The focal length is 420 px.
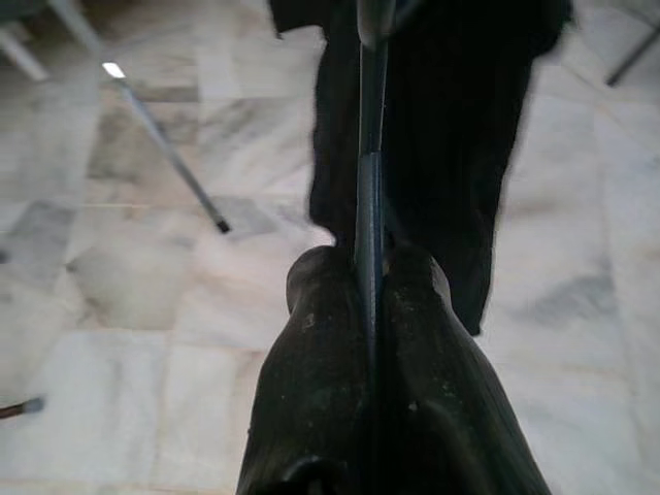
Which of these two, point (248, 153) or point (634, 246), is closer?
point (634, 246)

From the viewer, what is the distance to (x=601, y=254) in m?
0.853

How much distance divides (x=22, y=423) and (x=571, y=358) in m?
1.101

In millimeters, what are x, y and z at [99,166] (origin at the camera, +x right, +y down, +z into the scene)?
(-623, -216, 1108)

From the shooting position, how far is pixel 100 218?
1.032 m

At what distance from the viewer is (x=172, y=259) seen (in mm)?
954

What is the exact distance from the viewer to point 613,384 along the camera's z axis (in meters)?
0.769

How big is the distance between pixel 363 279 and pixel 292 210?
90.4 centimetres

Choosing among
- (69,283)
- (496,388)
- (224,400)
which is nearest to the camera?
(496,388)

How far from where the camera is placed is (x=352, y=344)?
62 mm

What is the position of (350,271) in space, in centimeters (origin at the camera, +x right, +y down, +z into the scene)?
(0.3, 0.5, 7.9)

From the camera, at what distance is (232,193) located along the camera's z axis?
1.012m

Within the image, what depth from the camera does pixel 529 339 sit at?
81.2 cm

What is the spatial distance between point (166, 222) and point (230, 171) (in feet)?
0.644

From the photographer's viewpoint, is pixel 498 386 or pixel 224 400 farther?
pixel 224 400

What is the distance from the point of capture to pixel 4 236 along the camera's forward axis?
1.048m

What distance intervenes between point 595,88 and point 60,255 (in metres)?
1.348

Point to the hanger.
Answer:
(369, 196)
